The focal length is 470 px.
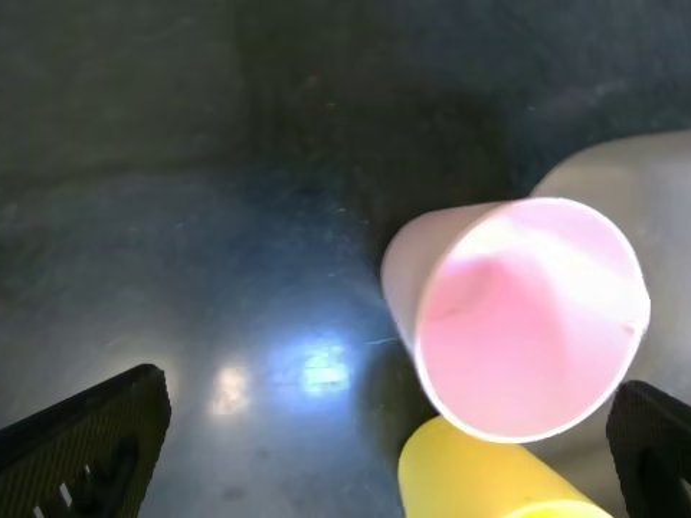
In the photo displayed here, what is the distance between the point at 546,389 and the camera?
0.16 meters

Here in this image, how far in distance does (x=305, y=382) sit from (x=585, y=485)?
0.568 feet

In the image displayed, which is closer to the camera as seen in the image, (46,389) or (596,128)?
(46,389)

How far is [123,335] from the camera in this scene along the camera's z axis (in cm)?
19.4

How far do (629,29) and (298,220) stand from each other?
0.20m

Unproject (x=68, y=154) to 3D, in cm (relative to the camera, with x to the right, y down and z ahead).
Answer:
(-10.5, -4.0, 18.1)

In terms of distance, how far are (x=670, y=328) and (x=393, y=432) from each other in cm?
16.9

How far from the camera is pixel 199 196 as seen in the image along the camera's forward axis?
194 mm

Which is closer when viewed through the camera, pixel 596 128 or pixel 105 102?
pixel 105 102

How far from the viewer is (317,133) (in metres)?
0.20

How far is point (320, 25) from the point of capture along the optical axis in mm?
196

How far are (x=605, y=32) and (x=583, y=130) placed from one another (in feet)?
0.16

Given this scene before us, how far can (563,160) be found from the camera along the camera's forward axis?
0.754 feet

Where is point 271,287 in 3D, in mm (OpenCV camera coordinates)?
(-32, 12, 207)

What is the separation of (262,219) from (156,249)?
0.04 metres

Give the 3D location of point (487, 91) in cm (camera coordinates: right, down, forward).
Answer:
(6.7, -7.9, 21.7)

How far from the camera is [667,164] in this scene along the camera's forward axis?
0.796ft

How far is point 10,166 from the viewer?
0.18 meters

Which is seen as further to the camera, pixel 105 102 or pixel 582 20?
pixel 582 20

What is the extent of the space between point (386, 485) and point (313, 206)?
142 mm

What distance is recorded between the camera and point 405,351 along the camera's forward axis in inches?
8.77
